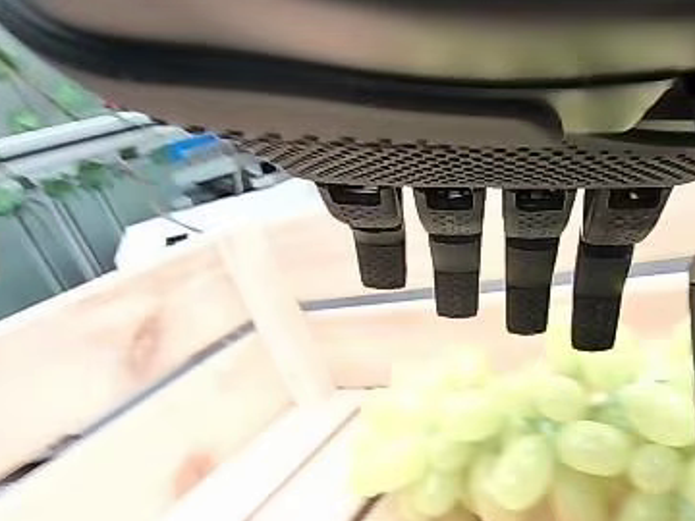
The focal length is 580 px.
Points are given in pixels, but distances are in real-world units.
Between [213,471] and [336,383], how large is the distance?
91 millimetres

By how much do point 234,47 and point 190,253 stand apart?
31.7cm

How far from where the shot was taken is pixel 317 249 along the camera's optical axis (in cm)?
37.6

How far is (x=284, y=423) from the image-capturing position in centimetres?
35.3

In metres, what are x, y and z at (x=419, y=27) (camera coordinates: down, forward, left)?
(-0.018, 0.051, -0.006)

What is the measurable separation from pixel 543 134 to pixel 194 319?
31.4 centimetres

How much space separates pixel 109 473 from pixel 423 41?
1.007 feet

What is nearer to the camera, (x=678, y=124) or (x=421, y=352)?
(x=678, y=124)

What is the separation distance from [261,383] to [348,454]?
0.304ft

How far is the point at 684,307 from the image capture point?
9.44 inches

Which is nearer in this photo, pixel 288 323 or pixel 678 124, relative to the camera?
pixel 678 124

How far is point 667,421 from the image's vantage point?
0.160 meters

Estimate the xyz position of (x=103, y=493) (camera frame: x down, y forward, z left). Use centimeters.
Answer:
(11.3, 30.3, 11.6)

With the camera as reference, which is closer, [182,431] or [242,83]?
[242,83]

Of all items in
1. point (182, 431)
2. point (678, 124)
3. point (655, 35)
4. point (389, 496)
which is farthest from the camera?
point (182, 431)

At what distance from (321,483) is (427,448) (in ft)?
0.277

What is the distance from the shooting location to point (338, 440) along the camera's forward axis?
0.308 meters

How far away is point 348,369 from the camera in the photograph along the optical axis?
38.2cm

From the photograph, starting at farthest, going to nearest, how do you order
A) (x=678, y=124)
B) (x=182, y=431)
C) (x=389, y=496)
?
1. (x=182, y=431)
2. (x=389, y=496)
3. (x=678, y=124)

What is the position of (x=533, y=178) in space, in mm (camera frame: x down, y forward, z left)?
(-13, 88, -28)

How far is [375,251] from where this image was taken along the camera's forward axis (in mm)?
163

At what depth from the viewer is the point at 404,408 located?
0.235 m

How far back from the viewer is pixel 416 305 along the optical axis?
35.0 centimetres
